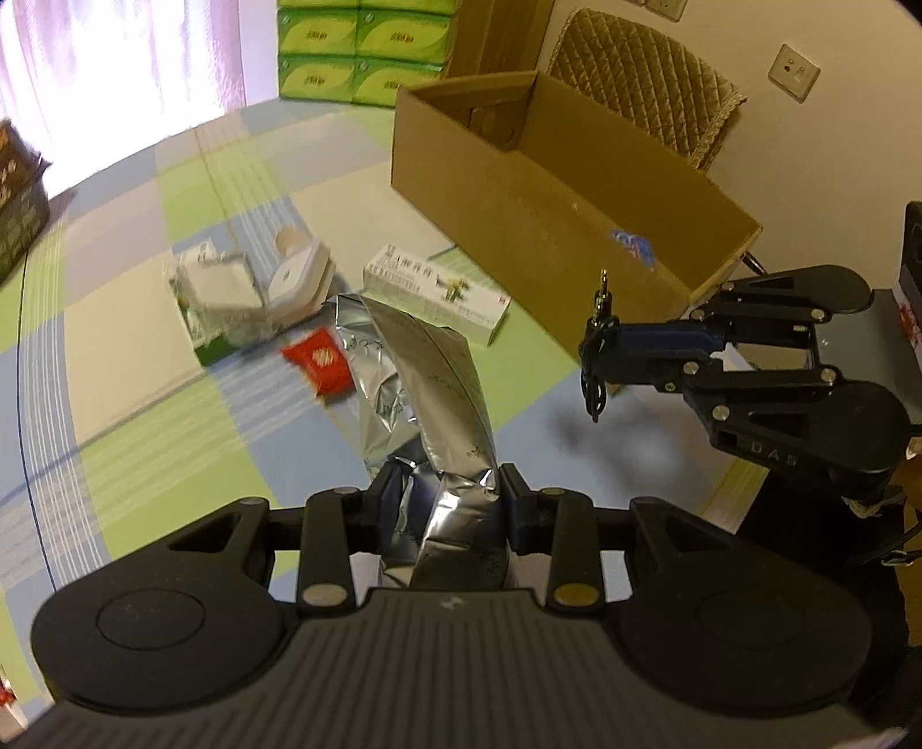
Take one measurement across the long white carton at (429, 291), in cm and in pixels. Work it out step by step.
Real size ≈ 12.9 cm
Opposite edges: (367, 264), (502, 323)
Size in the image = √((502 − 367)² + (323 − 264)²) = 147 px
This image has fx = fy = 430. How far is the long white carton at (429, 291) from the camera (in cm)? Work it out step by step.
Depth = focal length × real size ÷ size in the image = 430 × 12.9 ÷ 147 = 37.7 cm
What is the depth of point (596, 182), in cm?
48.3
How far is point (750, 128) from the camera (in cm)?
59.4
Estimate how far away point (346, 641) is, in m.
0.049
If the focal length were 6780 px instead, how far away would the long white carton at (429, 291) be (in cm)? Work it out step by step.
Depth = focal length × real size ÷ size in the image = 6780 × 12.9 ÷ 147 = 595.0 cm
